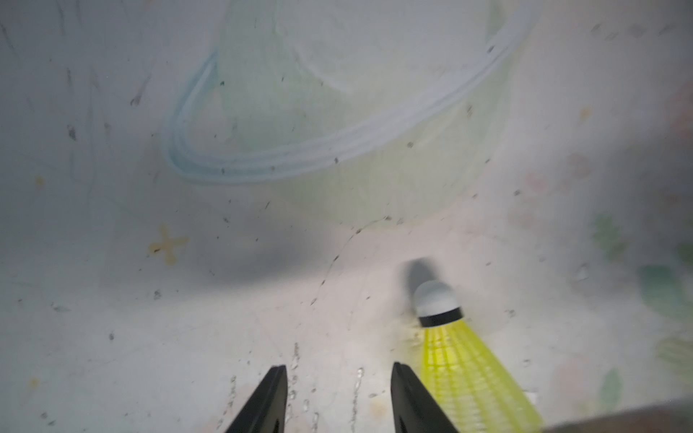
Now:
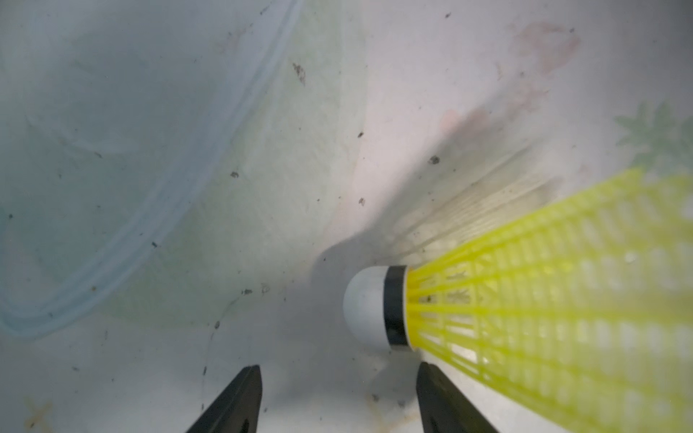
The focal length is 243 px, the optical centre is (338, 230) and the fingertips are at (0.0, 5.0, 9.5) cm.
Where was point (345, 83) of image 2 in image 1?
[490, 130]
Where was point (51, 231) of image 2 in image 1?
[257, 113]
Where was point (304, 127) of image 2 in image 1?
[460, 140]
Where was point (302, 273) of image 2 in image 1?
[427, 221]
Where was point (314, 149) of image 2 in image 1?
[460, 155]
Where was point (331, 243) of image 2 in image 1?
[450, 212]
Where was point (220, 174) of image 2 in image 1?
[401, 139]
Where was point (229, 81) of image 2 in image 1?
[429, 92]
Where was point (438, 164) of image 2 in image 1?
[517, 196]
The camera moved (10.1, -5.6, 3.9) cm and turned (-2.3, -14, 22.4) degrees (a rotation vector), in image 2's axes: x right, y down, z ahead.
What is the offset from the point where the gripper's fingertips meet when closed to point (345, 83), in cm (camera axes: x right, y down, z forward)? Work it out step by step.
Match in image 1: (490, 130)
Lens distortion: small
Without the rotation = (490, 130) rotated by (2.3, 14, -22.4) degrees = (525, 23)
Shift in x = 525 - 345 = 180 px
Pixels from centre = 525 - 338 = 187 px
Depth = (focal length * move right - pixels from centre * move ahead) / shift = (243 * 10.1 - 187 * 3.9) / 180 = (2454.3 - 729.3) / 180 = 1725 / 180 = 9.6 cm
Right of the camera: about 0.3 cm
Down from the camera: about -5.4 cm
From the fingertips = (right, down, depth) - fingertips = (0.3, -5.4, 9.6) - (0.0, 5.0, 9.5) = (0.3, -10.4, 0.1) cm
Between the fingers? no
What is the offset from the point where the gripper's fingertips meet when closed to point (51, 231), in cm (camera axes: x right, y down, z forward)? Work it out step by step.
Match in image 1: (257, 113)
Lens distortion: small
Without the rotation = (257, 113) rotated by (2.3, 14, -22.4) degrees = (279, 136)
Shift in x = 279 - 51 = 228 px
Pixels from centre = 279 - 338 = -59 px
Depth = (focal length * move right - pixels from centre * move ahead) / shift = (243 * 10.1 - (-59) * 3.9) / 228 = (2454.3 - (-230.1)) / 228 = 2684.4 / 228 = 11.8 cm
Right of the camera = (x - centre x) * depth / focal length = (51 - 338) * 11.8 / 243 = -13.9 cm
Down from the camera = (y - centre y) * depth / focal length = (231 - 230) * 11.8 / 243 = 0.0 cm
From the fingertips = (right, down, depth) - fingertips = (-13.9, 0.0, 11.8) - (0.0, 5.0, 9.5) = (-13.9, -5.0, 2.3) cm
Between the fingers? no
